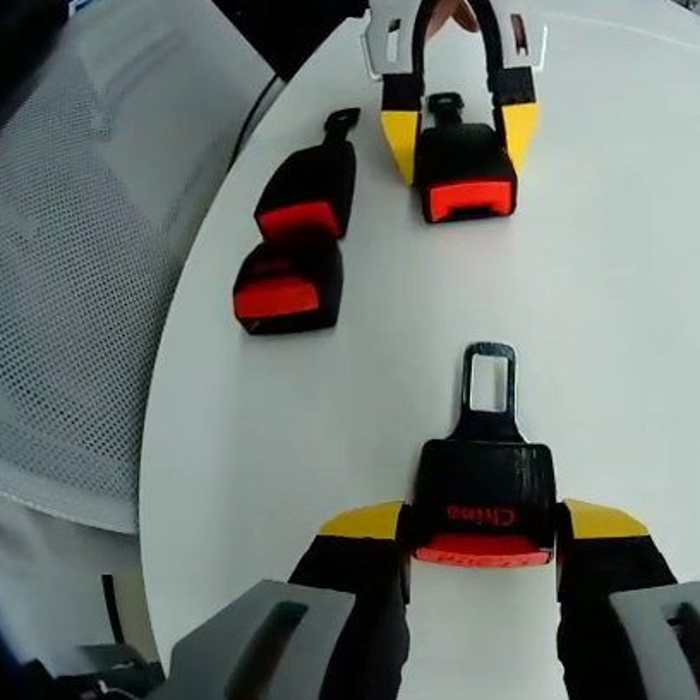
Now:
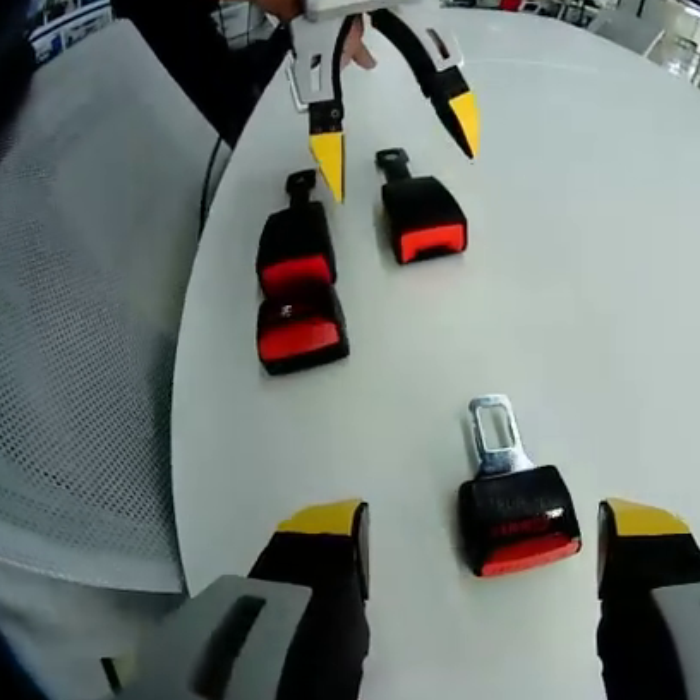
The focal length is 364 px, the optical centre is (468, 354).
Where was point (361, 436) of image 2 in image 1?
[331, 425]
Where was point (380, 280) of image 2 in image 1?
[403, 237]
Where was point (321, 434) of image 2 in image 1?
[290, 413]
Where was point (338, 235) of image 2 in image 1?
[363, 183]
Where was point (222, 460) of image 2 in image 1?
[190, 420]
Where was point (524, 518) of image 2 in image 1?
moved
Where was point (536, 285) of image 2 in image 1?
[592, 271]
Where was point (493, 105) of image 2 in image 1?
[578, 64]
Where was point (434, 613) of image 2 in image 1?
hidden
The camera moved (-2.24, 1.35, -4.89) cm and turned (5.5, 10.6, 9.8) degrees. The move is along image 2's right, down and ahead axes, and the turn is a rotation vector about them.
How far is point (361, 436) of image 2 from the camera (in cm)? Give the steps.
In image 1: (331, 425)
Lens distortion: too large to triangulate
Estimated depth ≈ 18.1 cm
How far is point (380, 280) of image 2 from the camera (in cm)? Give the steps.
In image 1: (403, 237)
Lens distortion: small
Corrected for the turn = (403, 237) rotated by (-5.5, -10.6, -9.8) degrees = (316, 288)
Shift in x = 316 − 380 = -64 px
Pixels from centre = 316 − 468 = -152 px
Depth = (focal length × move right − pixels from centre × move ahead) / shift = (364 × (-2.24) − (-152) × (-4.89)) / (-64) = (-815.36 − 743.28) / (-64) = -1558.64 / (-64) = 24.4 cm
